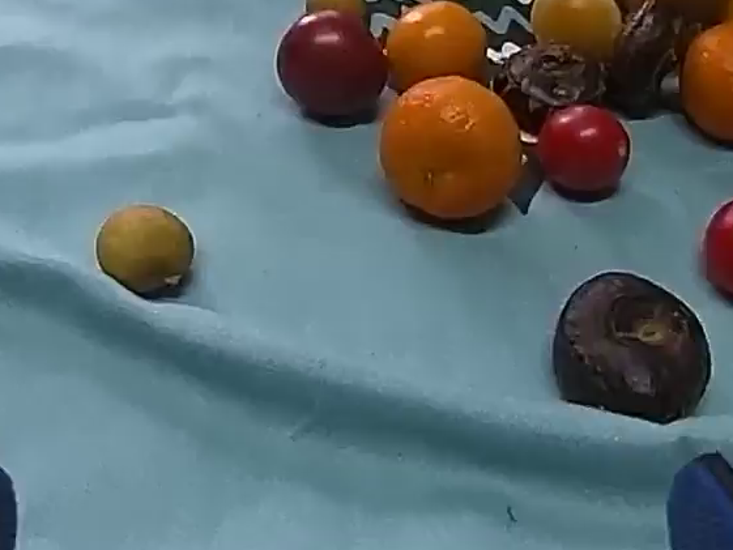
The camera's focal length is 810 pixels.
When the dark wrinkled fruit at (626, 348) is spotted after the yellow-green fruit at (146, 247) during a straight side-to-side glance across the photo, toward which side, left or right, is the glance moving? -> right
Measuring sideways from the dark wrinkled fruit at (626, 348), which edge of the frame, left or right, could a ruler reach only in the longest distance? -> left
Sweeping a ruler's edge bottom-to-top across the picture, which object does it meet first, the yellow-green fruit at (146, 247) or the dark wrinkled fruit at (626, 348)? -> the dark wrinkled fruit
